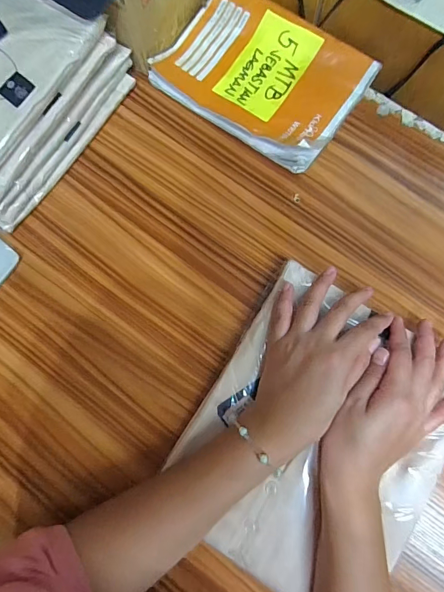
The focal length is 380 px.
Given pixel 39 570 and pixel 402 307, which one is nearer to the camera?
pixel 39 570

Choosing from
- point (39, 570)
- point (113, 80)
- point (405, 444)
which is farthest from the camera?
point (113, 80)

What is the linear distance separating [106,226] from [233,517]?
0.304 m

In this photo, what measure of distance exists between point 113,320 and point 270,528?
0.235m

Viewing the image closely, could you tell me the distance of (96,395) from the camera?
0.374 metres

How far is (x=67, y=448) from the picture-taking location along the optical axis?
14.44 inches

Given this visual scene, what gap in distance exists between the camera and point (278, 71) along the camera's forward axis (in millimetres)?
410

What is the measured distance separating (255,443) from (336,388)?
3.01 inches

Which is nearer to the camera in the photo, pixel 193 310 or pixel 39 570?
pixel 39 570

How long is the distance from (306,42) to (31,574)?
52.7 cm

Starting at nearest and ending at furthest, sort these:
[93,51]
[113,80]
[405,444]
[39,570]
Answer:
[39,570], [405,444], [93,51], [113,80]

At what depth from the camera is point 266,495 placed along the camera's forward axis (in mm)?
326

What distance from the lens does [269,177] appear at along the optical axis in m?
0.399

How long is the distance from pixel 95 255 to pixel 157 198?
8.7 centimetres

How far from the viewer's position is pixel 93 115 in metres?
0.404

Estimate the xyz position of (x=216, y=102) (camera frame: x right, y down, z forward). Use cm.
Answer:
(-0.6, -20.7, 41.1)

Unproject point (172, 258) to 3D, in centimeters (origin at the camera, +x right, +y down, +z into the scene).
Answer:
(-5.0, -3.8, 39.3)

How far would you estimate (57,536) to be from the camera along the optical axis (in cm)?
29.2

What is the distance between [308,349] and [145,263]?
188mm

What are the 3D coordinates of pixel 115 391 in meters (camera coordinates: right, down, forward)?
(-0.103, 0.094, 0.373)

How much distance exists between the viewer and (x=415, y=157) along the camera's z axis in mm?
395

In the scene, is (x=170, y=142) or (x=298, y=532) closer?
(x=298, y=532)

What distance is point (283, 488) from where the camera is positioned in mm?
327
